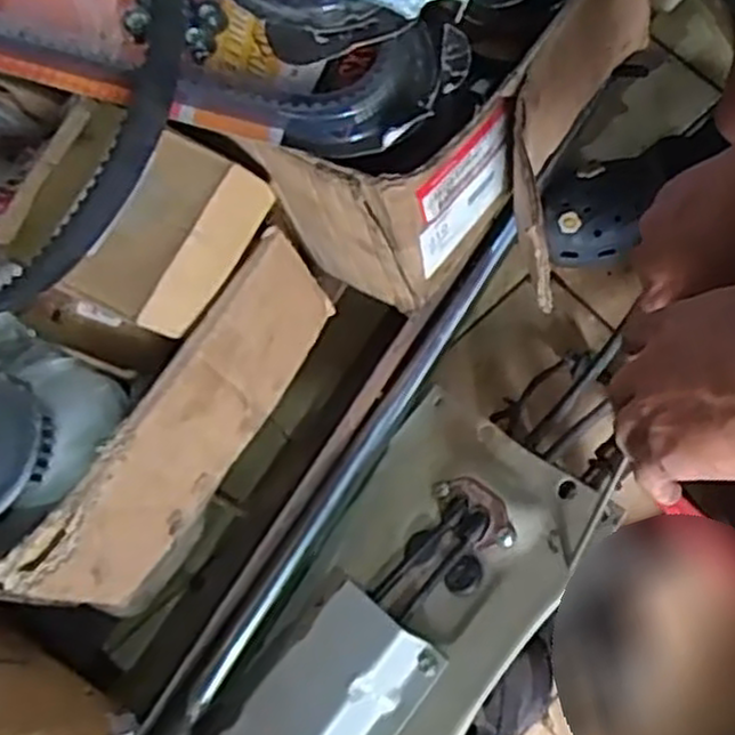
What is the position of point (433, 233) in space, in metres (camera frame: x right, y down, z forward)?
(0.055, -0.106, 0.643)

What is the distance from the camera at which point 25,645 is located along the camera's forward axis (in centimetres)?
64.6

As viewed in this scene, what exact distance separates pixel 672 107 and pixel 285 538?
61.6 centimetres

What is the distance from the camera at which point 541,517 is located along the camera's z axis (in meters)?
0.638

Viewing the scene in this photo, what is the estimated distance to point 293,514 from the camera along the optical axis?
711 mm

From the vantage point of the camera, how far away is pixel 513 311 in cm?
84.4

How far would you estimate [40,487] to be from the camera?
0.607m

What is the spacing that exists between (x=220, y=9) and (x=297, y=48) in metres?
0.078

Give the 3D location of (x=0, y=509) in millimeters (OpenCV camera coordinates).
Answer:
(-211, 82, 589)

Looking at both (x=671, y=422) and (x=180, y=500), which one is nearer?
(x=671, y=422)

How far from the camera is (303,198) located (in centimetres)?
62.3

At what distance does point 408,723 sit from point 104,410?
0.302 metres

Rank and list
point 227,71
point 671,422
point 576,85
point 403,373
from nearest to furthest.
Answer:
point 671,422, point 227,71, point 576,85, point 403,373

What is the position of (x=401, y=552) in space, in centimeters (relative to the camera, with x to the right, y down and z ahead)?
(3.5, 14.5, 69.0)

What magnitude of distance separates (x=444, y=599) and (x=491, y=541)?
54 mm

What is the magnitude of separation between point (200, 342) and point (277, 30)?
0.719ft

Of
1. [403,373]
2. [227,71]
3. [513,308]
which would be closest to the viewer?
[227,71]

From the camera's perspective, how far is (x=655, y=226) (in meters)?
0.393

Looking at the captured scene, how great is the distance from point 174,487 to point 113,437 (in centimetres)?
7.7

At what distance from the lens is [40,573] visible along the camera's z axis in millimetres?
594

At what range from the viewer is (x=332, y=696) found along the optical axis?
24.13 inches

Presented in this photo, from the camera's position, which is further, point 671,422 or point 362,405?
point 362,405
